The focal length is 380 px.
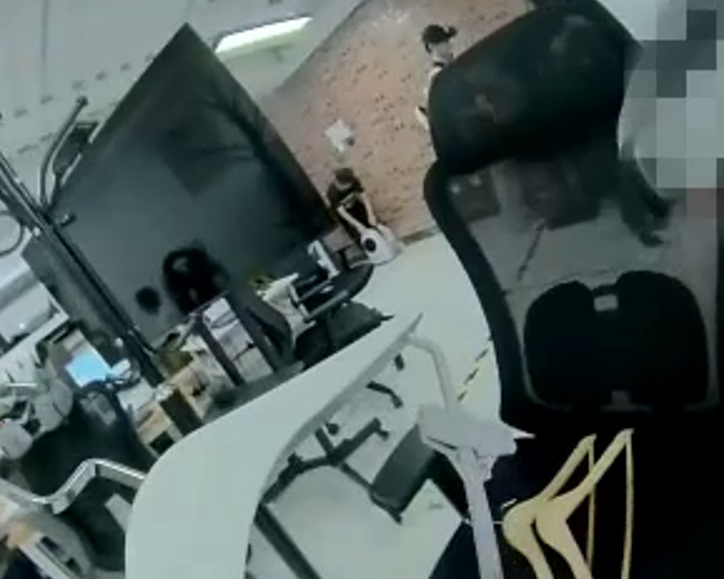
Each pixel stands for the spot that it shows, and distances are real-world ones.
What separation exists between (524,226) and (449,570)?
57.4cm

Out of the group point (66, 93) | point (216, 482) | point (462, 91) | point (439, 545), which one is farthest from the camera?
point (66, 93)

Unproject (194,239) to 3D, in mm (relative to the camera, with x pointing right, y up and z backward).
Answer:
(-513, 180, -1158)

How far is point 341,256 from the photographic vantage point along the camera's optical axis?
3.158 metres

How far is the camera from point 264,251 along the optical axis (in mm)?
1156

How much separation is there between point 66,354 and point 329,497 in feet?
4.982

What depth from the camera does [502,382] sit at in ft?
2.568

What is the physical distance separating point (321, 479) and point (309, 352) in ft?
2.192

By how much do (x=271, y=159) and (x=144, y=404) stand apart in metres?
1.266

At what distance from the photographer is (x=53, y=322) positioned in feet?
5.866

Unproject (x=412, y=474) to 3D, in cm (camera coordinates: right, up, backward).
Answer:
(9.6, -28.5, -59.1)

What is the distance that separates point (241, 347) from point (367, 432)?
101.9 cm

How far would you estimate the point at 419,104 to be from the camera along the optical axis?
163.74 inches

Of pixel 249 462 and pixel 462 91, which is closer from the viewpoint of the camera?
pixel 249 462

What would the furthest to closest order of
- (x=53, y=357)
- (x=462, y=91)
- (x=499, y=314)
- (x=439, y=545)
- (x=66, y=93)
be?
(x=66, y=93)
(x=53, y=357)
(x=439, y=545)
(x=499, y=314)
(x=462, y=91)

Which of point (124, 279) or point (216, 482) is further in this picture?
point (124, 279)

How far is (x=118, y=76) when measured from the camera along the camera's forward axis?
275.1cm

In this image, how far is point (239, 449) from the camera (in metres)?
0.113

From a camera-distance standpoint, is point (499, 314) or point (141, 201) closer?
point (499, 314)

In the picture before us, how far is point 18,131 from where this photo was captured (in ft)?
6.844

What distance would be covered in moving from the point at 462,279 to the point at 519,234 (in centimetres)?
262.8

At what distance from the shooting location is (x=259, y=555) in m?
1.306

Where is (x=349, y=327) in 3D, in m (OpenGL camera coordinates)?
(-0.059, -0.188, -2.016)
